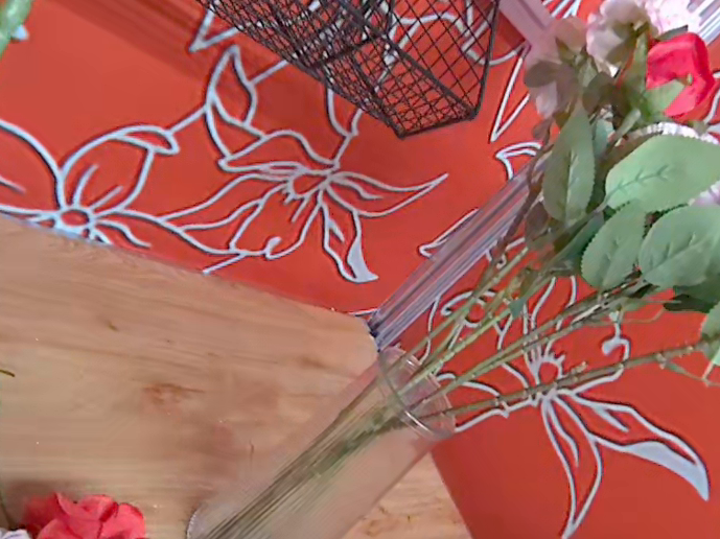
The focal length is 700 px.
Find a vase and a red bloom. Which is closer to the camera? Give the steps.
Vase: pixel (303, 489), depth ≈ 46.3 cm
Red bloom: pixel (88, 533), depth ≈ 39.9 cm
Depths: 39.9 < 46.3
Closer to the camera: red bloom
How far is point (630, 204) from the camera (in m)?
0.406
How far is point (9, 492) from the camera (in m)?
0.434
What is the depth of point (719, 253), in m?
0.425
